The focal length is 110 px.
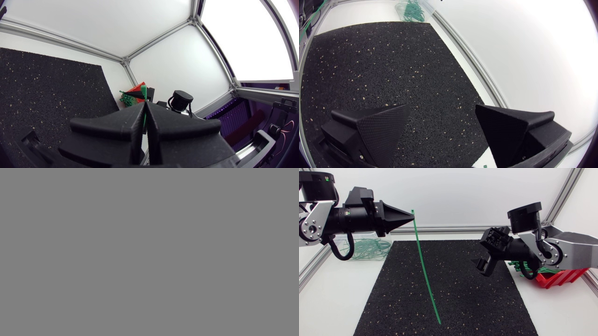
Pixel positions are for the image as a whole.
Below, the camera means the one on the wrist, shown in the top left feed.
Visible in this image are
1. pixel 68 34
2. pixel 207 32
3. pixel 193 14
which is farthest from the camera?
pixel 207 32

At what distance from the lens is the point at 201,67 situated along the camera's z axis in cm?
77.9

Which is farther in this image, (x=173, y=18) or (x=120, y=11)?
(x=173, y=18)

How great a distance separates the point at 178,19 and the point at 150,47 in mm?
348

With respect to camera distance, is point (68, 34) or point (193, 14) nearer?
point (68, 34)

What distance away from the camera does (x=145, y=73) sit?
922mm

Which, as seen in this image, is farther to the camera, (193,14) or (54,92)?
(193,14)

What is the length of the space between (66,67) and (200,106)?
3.070 ft

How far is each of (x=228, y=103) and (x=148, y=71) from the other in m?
2.562

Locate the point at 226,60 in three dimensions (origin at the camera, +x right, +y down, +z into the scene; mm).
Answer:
(678, -127, 688)

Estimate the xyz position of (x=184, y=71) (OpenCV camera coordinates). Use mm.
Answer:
(324, -36, 822)

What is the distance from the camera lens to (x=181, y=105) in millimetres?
294

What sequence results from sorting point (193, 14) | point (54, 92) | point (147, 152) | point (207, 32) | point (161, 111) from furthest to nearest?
point (207, 32) → point (193, 14) → point (147, 152) → point (54, 92) → point (161, 111)

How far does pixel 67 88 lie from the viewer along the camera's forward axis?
1.039 feet

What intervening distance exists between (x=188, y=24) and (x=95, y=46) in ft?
2.542

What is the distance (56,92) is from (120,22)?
474mm

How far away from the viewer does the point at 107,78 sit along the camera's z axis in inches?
24.59

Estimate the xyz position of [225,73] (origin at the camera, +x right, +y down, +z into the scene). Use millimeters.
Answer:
(674, -18, 710)

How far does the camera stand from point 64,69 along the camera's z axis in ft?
1.100

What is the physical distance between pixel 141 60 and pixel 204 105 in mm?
668

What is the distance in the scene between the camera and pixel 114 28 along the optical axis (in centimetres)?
55.0

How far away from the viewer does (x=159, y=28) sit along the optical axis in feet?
2.551

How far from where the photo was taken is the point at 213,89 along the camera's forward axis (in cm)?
73.9
